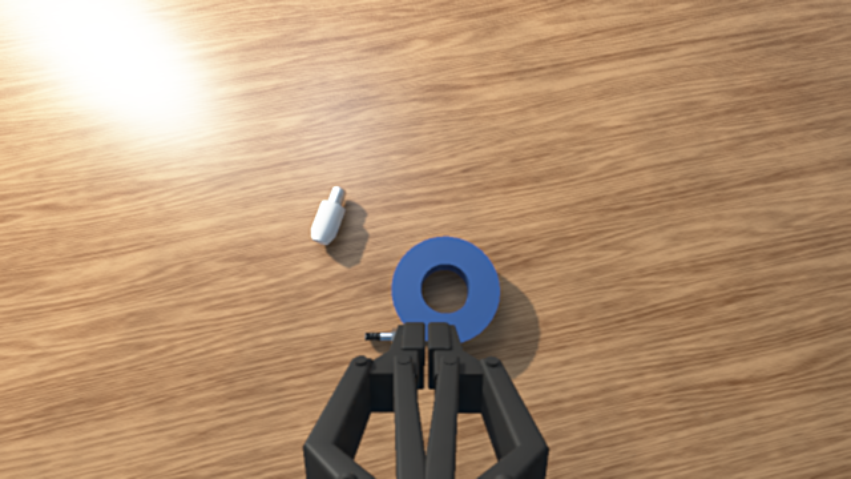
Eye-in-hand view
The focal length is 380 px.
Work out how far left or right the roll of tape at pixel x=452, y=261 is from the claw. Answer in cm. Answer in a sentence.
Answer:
The sideways correction needed to align the end effector with the roll of tape is 1.7 centimetres right.
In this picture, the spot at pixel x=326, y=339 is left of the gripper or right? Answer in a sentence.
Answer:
Horizontally, the spot at pixel x=326, y=339 is offset from the gripper to the left.
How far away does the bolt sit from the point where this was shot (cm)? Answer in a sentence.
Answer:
In camera coordinates, the bolt has a depth of 24.6 centimetres.
